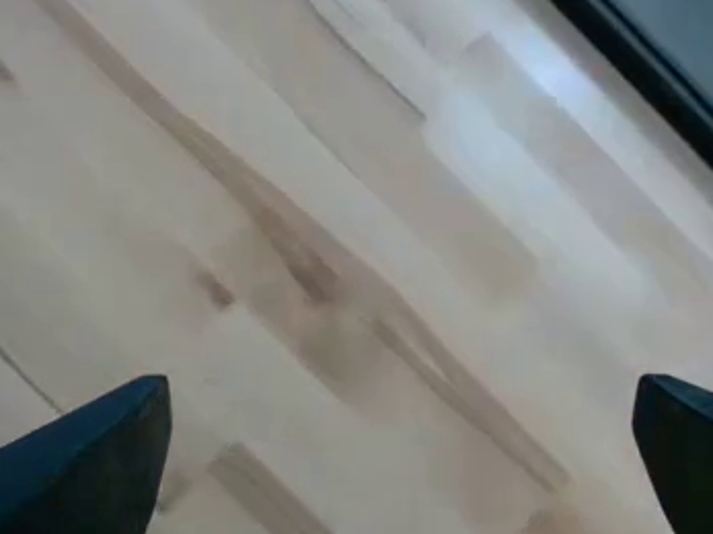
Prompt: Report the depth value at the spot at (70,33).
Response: Roughly 32 cm.

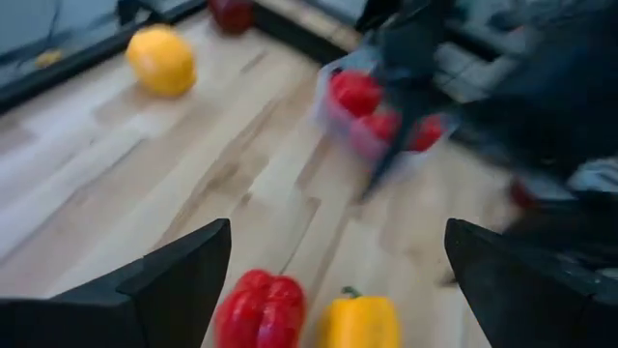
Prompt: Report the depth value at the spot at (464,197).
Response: Roughly 51 cm.

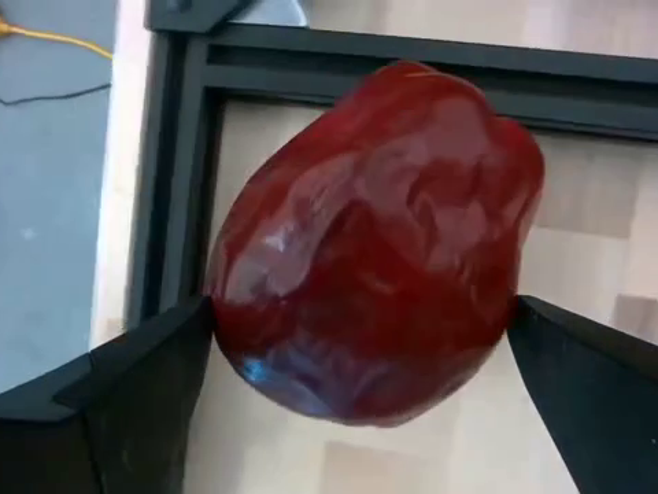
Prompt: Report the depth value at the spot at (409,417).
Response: Roughly 10 cm.

